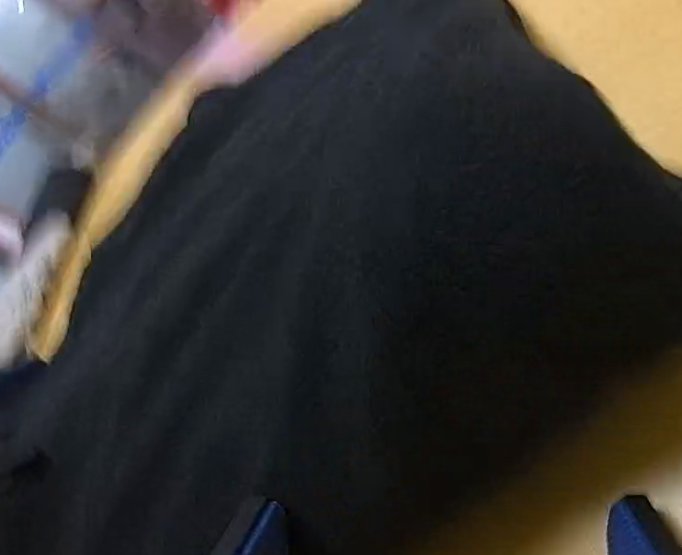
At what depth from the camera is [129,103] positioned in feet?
12.09

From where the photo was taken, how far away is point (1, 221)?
2265mm

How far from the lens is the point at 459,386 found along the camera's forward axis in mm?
126

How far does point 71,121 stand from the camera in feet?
10.31

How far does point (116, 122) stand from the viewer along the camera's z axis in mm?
3460

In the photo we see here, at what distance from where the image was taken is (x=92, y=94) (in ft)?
11.25
